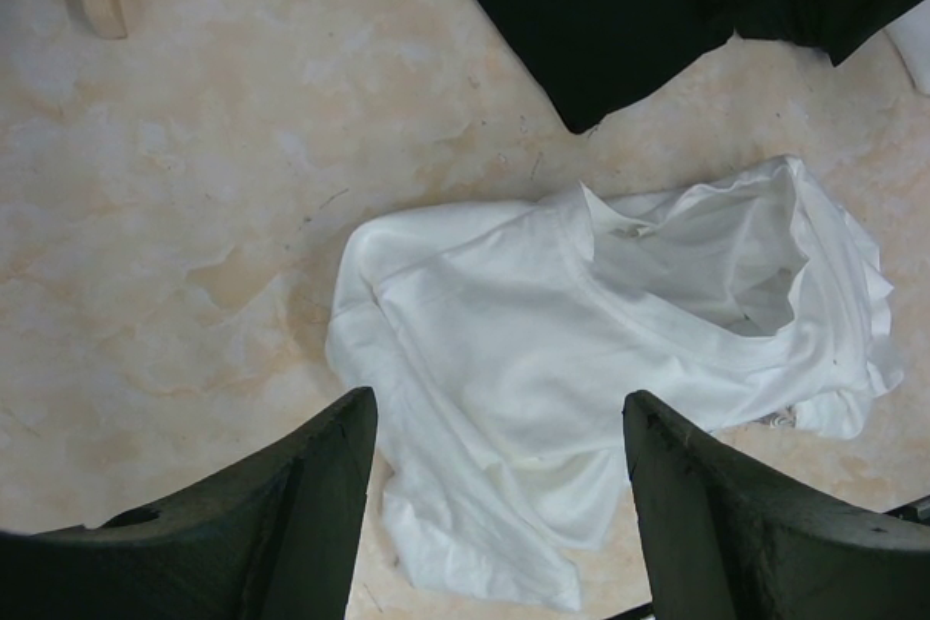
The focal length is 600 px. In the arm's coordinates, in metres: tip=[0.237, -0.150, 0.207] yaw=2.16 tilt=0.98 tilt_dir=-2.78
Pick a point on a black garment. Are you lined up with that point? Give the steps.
Black garment: at (603, 29)
Where the gripper would land if it went straight down: (412, 392)
Error right in the picture ~ 0.122 m
Error up in the picture ~ 0.220 m
Picture right, in the arm's axes = (cos(yaw), sin(yaw)) = (cos(2.16), sin(2.16)) = (-0.556, 0.831)
Picture up, in the arm's axes = (-sin(yaw), cos(yaw)) = (-0.831, -0.556)
Move = error right * picture right + error up * picture up = 0.122 * (-0.556, 0.831) + 0.220 * (-0.831, -0.556) = (-0.251, -0.021) m
Goal = tip + move = (0.237, -0.150) + (-0.251, -0.021) = (-0.014, -0.171) m
Length of the move = sqrt((-0.251)**2 + (-0.021)**2) = 0.252 m
Lined up (within 0.02 m)? 0.252 >= 0.02, so no
